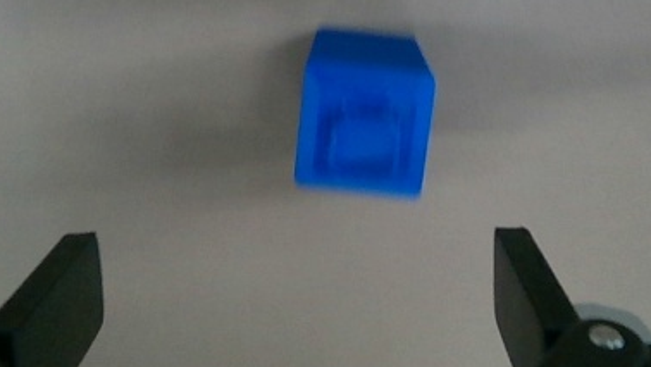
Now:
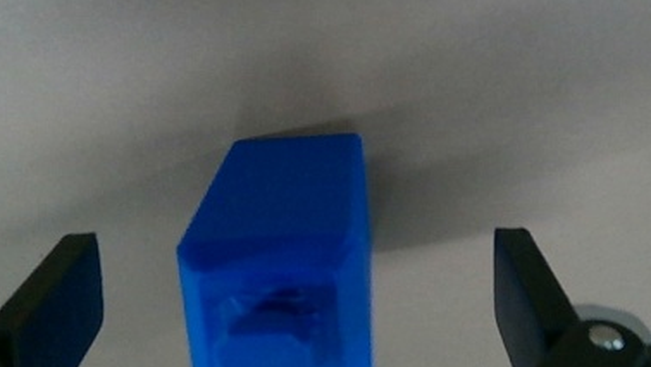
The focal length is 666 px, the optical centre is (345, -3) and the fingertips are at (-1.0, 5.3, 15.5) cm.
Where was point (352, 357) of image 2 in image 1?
[413, 161]
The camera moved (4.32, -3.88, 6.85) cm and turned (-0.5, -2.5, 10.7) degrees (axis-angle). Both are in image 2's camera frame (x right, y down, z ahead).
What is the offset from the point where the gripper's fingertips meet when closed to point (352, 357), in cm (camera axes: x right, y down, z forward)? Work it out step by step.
In image 1: (413, 161)
Lens distortion: small
Corrected for the turn = (413, 161) rotated by (0.5, 2.5, -10.7) degrees = (471, 138)
Parallax in y = 138 - 357 = -219 px
Pixels from centre = 138 - (-3) = 141 px
Depth = (focal length * move down - pixels from centre * move ahead) / parallax = (666 * (-3.88) - 141 * 6.85) / (-219) = (-2584.08 - 965.85) / (-219) = -3549.93 / (-219) = 16.2 cm
Right of the camera = (x - centre x) * depth / focal length = (352 - 345) * 16.2 / 666 = 0.2 cm
Down from the camera = (y - centre y) * depth / focal length = (357 - (-3)) * 16.2 / 666 = 8.8 cm
From the fingertips = (right, down, depth) - fingertips = (0.2, 8.8, 16.2) - (-1.0, 5.3, 15.5) = (1.2, 3.5, 0.7) cm
Would the fingertips close on that exact spot? no
